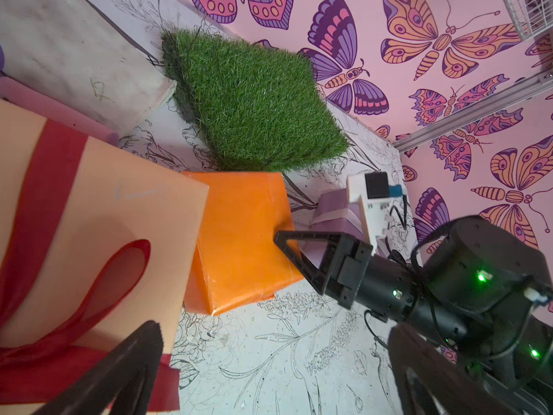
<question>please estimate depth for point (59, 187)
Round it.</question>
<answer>13 cm</answer>
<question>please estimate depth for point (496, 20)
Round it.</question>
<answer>47 cm</answer>
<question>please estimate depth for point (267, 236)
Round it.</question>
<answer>27 cm</answer>
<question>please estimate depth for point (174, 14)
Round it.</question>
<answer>36 cm</answer>
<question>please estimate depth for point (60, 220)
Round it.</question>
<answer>13 cm</answer>
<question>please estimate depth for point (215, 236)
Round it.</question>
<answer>23 cm</answer>
